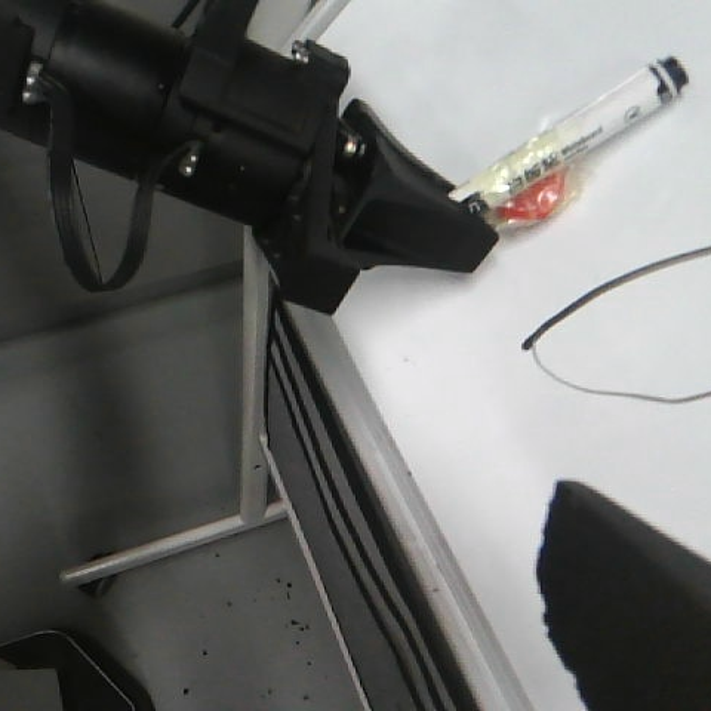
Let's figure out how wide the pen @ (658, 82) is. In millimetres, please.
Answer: I'd estimate 15 millimetres.
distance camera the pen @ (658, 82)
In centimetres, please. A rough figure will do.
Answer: Roughly 27 centimetres.
